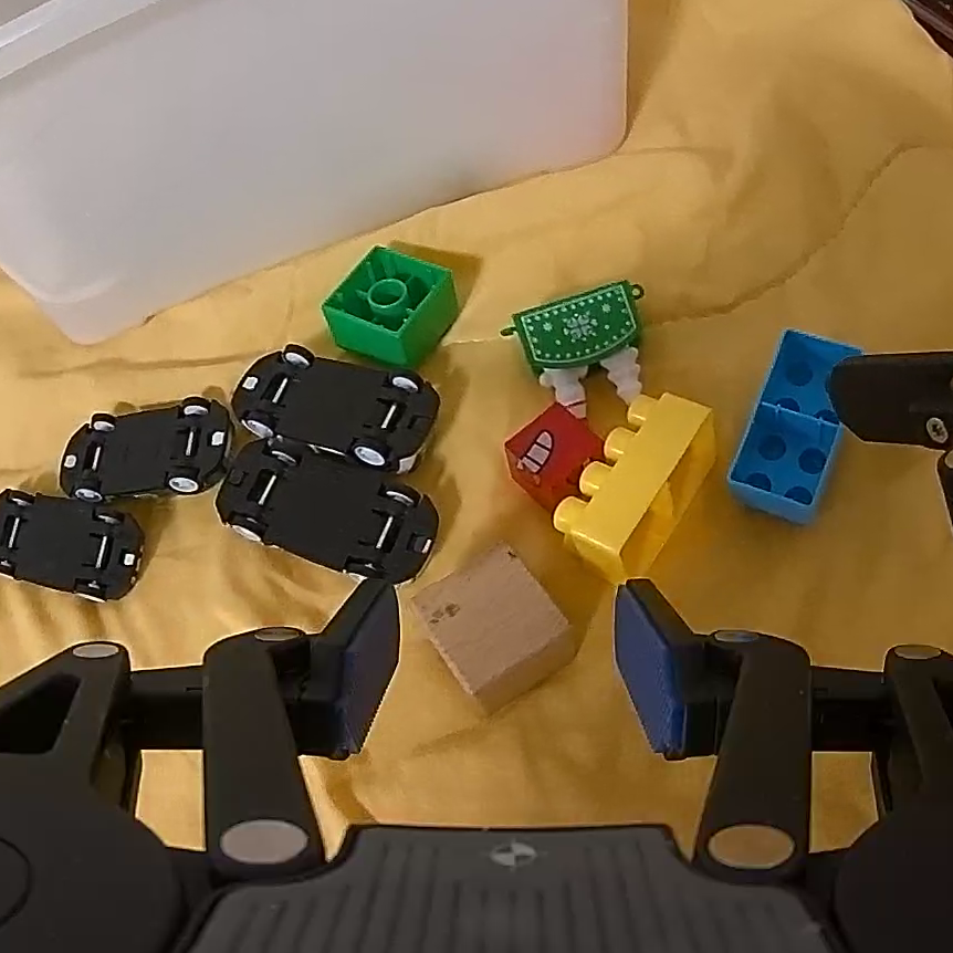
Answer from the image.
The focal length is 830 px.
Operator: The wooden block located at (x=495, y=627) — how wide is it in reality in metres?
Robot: 0.029 meters
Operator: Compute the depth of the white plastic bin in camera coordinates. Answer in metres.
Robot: 0.211 meters
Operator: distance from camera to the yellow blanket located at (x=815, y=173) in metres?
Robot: 0.268 meters
